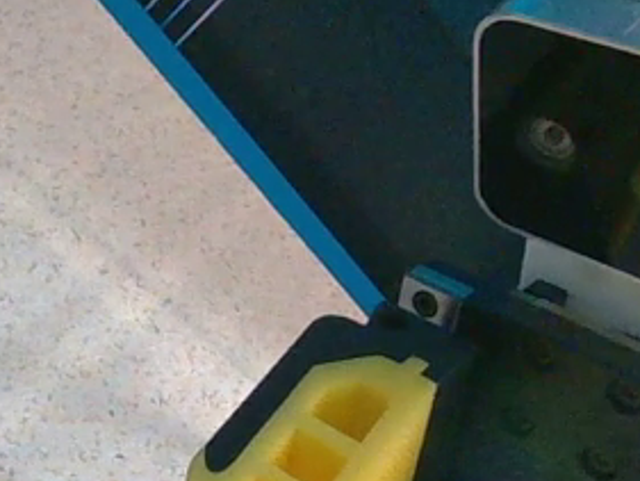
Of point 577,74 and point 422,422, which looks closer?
point 577,74

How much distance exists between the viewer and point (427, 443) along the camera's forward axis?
0.15 meters

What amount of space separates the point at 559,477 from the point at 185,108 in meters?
0.54

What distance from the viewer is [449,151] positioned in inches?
27.06

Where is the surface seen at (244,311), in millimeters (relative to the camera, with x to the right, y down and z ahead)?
(-48, 45, 566)

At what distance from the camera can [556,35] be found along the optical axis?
12.1cm

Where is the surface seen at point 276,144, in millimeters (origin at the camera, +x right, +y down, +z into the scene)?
(-36, -77, 726)

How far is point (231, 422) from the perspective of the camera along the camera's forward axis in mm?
143

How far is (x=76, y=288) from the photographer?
0.46 meters

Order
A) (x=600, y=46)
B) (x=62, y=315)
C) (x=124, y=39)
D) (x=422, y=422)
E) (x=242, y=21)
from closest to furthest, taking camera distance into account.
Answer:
(x=600, y=46) < (x=422, y=422) < (x=62, y=315) < (x=124, y=39) < (x=242, y=21)

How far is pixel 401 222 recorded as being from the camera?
0.72 m

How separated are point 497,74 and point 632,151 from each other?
0.02m

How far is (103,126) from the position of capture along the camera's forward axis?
56.7 cm

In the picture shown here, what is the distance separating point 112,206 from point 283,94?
0.750 ft

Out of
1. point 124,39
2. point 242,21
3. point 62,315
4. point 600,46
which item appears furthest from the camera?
point 242,21

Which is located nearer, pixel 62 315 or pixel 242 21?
pixel 62 315

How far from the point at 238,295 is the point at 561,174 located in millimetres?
443

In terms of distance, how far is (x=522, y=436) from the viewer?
0.528ft

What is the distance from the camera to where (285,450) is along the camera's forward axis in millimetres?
140

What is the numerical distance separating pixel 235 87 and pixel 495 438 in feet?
1.93

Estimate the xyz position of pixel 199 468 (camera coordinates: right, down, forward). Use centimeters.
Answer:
(-1.9, 3.6, 13.7)
